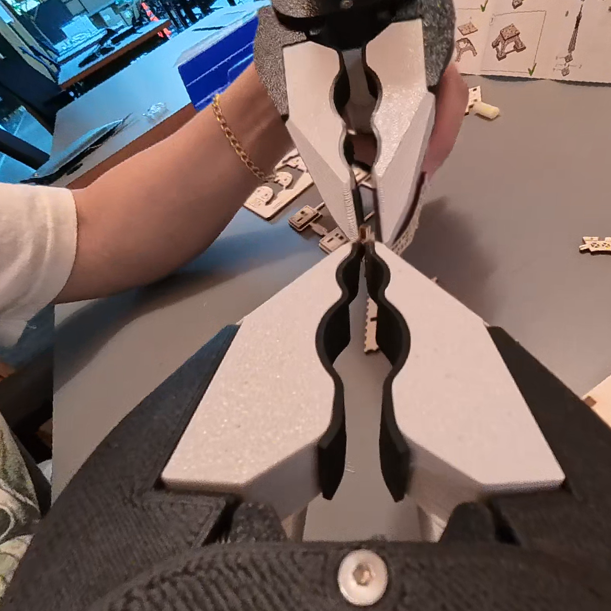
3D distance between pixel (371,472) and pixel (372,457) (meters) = 0.007
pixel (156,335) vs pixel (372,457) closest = pixel (372,457)
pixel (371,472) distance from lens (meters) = 0.200
